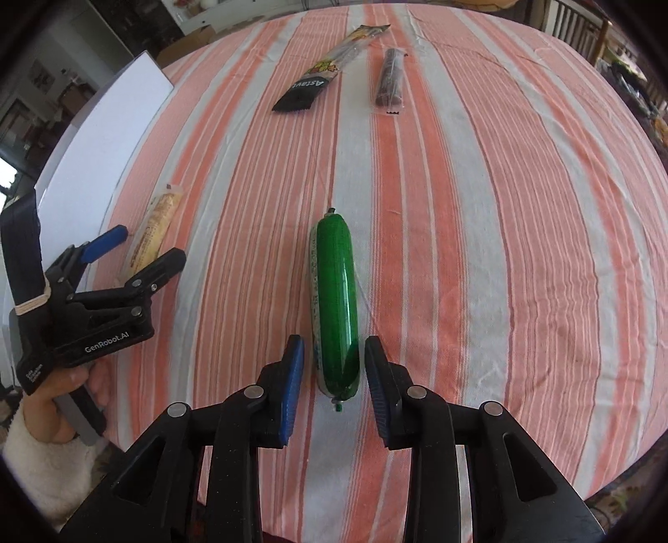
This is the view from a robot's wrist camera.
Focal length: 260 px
[request] Range to the glossy green plastic-cased sausage at column 334, row 305?
[reply] 0.11 m
[request] Range to point column 328, row 257?
[reply] 0.12 m
[request] Range to point column 535, row 305?
[reply] 0.11 m
[request] Range to point column 427, row 209?
[reply] 0.14 m
[request] Range to point column 469, row 344?
[reply] 0.12 m
[request] Range to point column 150, row 271?
[reply] 0.14 m
